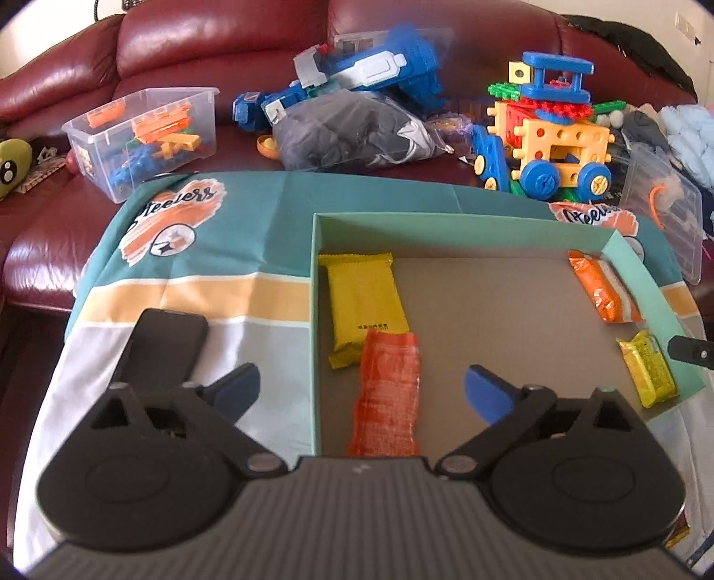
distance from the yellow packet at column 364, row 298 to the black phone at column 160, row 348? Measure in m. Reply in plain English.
Straight-line distance, the yellow packet at column 364, row 298 to the black phone at column 160, row 348: 0.18 metres.
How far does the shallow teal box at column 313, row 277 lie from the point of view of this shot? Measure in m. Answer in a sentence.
The scene depth at the shallow teal box at column 313, row 277 is 0.25 metres.
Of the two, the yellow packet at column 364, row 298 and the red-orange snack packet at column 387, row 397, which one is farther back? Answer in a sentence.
In this photo, of the yellow packet at column 364, row 298 and the red-orange snack packet at column 387, row 397, the more distant one is the yellow packet.
